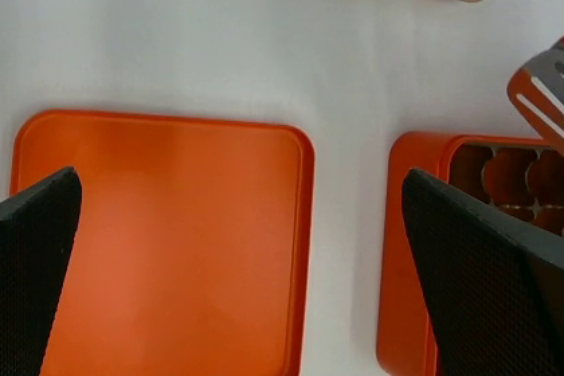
Q1. Is more or less of the orange lid found on the photo's right half than on its left half?
A1. less

Q2. Would cropping away the left half of the photo leave the orange lid in it?
A2. no

